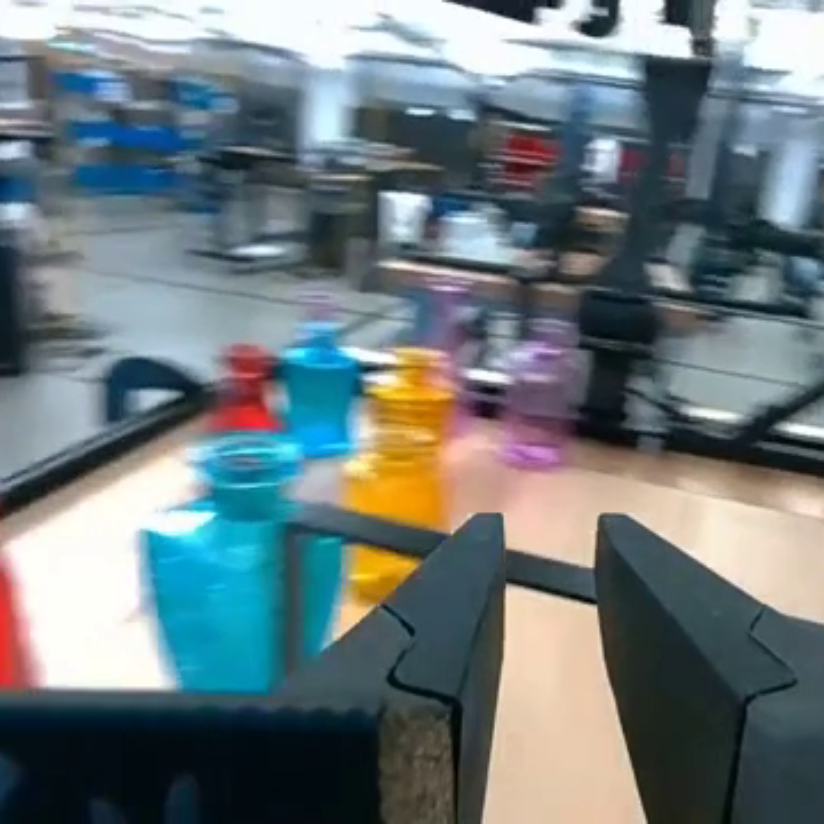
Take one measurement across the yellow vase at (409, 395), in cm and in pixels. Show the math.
Actual size: about 6.8 cm
Endpoints: (369, 395), (452, 395)
Apparent size = 452 - 369 = 83 px
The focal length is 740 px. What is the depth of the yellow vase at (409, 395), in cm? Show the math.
Distance = focal length * actual size / apparent size = 740 * 6.8 / 83 = 60.6 cm
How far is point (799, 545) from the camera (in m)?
0.477
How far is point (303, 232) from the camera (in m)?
4.896
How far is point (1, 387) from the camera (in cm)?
305.1
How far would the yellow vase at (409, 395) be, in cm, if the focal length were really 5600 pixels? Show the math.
Distance = focal length * actual size / apparent size = 5600 * 6.8 / 83 = 458.8 cm
